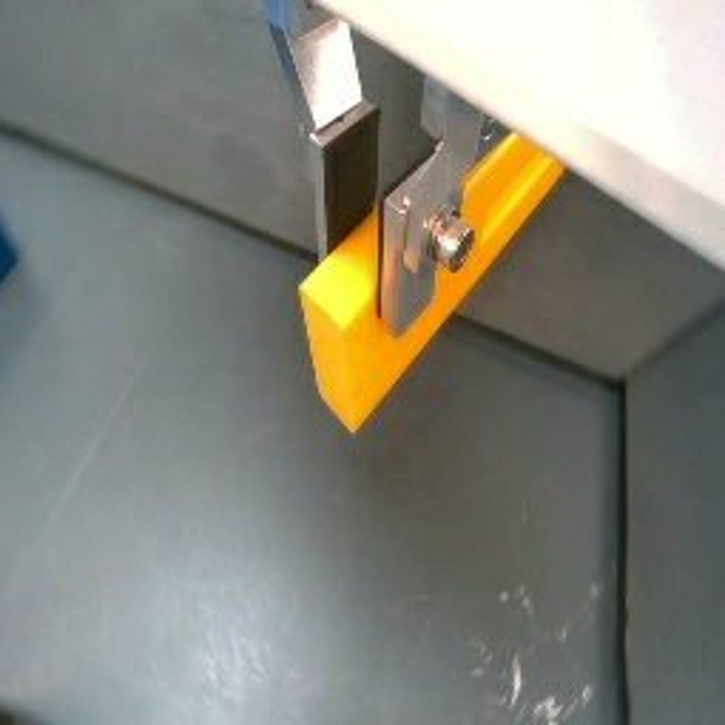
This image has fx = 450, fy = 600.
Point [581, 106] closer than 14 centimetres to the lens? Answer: yes
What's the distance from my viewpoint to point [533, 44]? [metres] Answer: Estimated at 0.065 metres.
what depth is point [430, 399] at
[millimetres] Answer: It's roughly 241 millimetres from the lens.
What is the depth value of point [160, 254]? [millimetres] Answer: Around 270 millimetres.
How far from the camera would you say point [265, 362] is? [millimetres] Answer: About 242 millimetres from the camera.
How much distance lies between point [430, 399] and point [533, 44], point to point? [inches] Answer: roughly 7.2 inches
